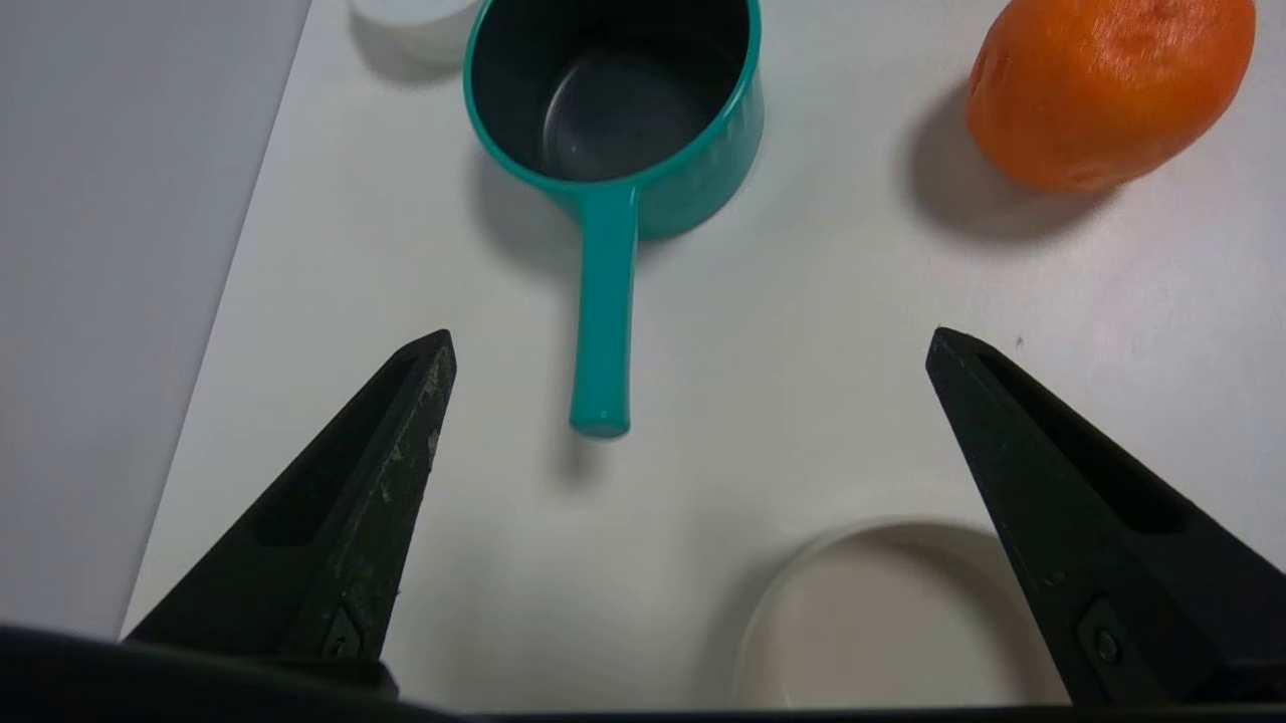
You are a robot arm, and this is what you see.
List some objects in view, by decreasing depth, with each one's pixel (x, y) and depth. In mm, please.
- teal saucepan: [638, 118], 290 mm
- white bowl: [911, 614], 236 mm
- orange fruit: [1073, 95], 184 mm

